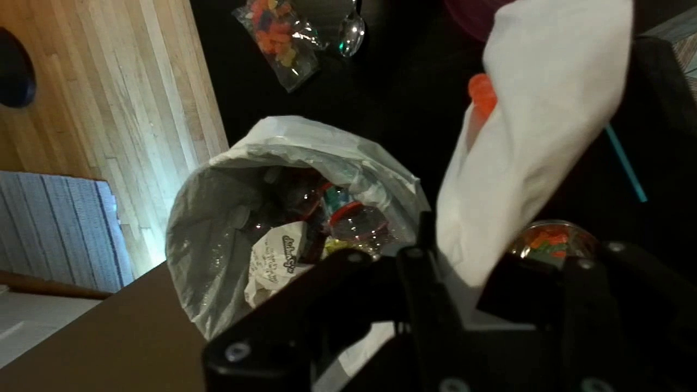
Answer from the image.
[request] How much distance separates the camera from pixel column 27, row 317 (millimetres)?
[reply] 2104 mm.
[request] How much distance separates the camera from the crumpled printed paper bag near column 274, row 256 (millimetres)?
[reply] 446 mm.
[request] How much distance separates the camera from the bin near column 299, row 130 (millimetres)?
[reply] 368 mm.
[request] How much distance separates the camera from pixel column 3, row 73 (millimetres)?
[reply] 1840 mm.
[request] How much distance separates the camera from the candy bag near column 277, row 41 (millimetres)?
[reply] 566 mm.
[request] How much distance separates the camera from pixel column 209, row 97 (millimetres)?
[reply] 1550 mm.
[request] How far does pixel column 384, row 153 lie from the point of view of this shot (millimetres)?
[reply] 376 mm.
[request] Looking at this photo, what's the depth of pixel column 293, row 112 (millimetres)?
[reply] 613 mm.
